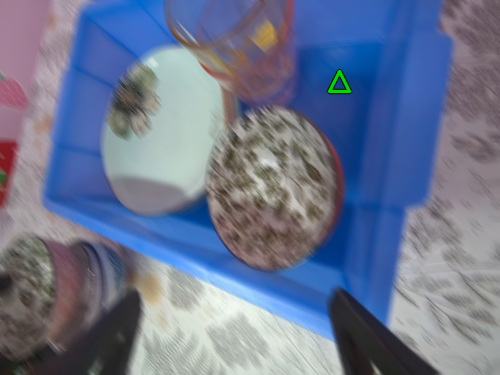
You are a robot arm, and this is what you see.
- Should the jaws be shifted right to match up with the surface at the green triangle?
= yes
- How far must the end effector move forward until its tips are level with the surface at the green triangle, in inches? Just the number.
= 6.9
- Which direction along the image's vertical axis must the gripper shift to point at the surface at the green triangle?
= up
